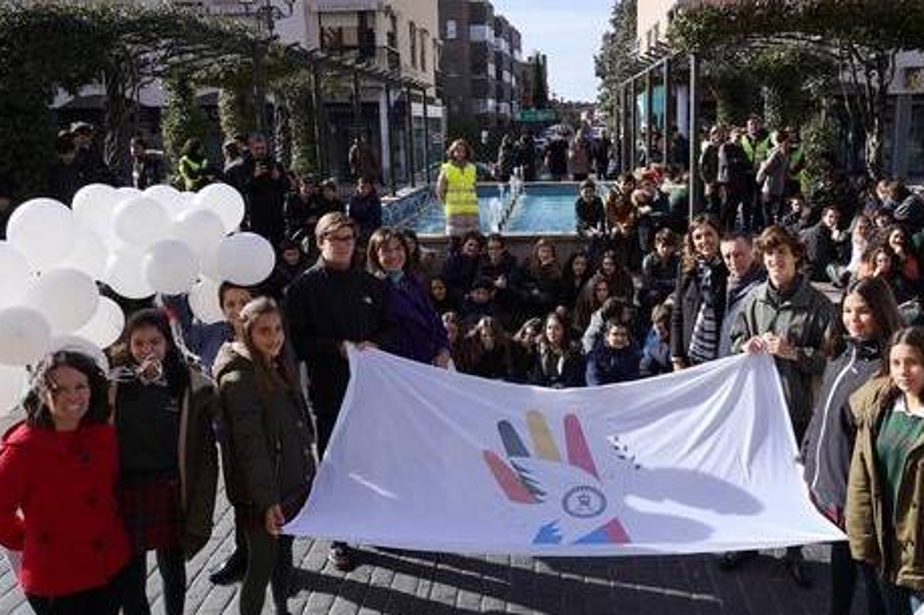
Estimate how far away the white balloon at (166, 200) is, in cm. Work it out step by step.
Edges: (150, 186), (180, 211)
Actual size ≈ 20.2 cm
Apparent size = √((180 − 150)² + (211 − 186)²) = 39 px
Focal length ≈ 950 px
Depth = focal length × actual size / apparent size = 950 × 20.2 / 39 = 492.1 cm
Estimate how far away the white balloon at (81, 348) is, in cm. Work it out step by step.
Edges: (51, 339), (108, 360)
Actual size ≈ 24.4 cm
Apparent size = √((108 − 51)² + (360 − 339)²) = 61 px
Depth = focal length × actual size / apparent size = 950 × 24.4 / 61 = 380.0 cm
